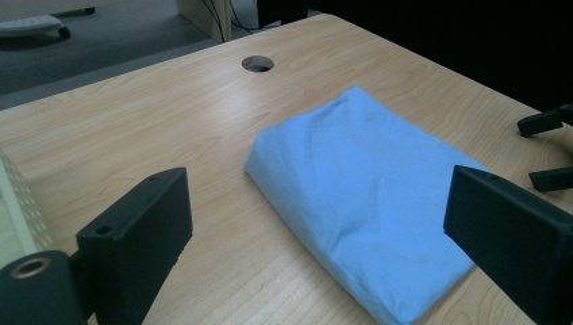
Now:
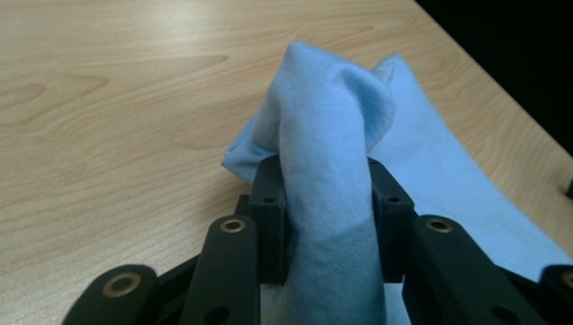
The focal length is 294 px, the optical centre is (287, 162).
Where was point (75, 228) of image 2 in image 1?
[226, 189]
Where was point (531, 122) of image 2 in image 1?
[495, 93]
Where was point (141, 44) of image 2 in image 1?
[229, 118]
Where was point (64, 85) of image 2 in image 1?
[206, 142]
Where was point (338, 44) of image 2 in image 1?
[331, 86]
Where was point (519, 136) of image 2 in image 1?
[480, 105]
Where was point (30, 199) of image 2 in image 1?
[209, 182]
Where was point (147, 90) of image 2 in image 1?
[237, 136]
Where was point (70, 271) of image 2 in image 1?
[229, 202]
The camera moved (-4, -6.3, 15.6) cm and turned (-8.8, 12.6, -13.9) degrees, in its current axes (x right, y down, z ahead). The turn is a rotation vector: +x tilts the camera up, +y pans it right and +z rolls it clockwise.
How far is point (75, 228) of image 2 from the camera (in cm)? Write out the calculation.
In image 1: (226, 189)
Lens distortion: small
Corrected for the turn = (226, 189) rotated by (8.8, -12.6, 13.9) degrees = (155, 119)
Parallax in y = 119 - 228 = -109 px
Pixels from centre = 119 - 162 = -43 px
Depth = (focal length · move down - pixels from centre · move ahead) / parallax = (294 · (-6.3) - (-43) · 15.6) / (-109) = (-1852.2 - (-670.8)) / (-109) = -1181.4 / (-109) = 10.8 cm
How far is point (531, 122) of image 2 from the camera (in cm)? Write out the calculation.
In image 1: (495, 93)
Lens distortion: small
Corrected for the turn = (495, 93) rotated by (8.8, -12.6, 13.9) degrees = (429, 96)
Parallax in x = 429 - 531 = -102 px
Pixels from centre = 429 - 287 = 142 px
Depth = (focal length · move right - pixels from centre · move ahead) / parallax = (294 · (-4) - 142 · 15.6) / (-102) = (-1176 - 2215.2) / (-102) = -3391.2 / (-102) = 33.2 cm
